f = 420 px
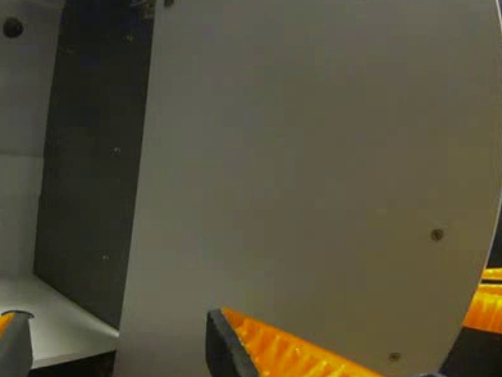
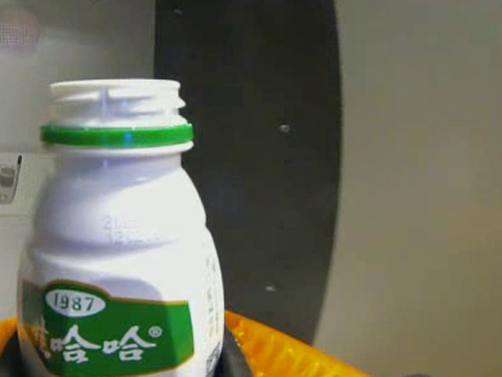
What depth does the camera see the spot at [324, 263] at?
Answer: 0.326m
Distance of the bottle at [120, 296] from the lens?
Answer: 0.086m
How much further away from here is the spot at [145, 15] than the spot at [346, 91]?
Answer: 0.174m
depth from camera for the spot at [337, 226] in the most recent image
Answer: 0.315m
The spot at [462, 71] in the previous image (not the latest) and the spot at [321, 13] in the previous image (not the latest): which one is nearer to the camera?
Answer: The spot at [462, 71] in the previous image (not the latest)
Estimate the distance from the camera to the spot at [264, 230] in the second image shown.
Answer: 0.374m
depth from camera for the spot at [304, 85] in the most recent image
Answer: 0.331m
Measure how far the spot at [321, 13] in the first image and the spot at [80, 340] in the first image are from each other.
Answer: 0.490m
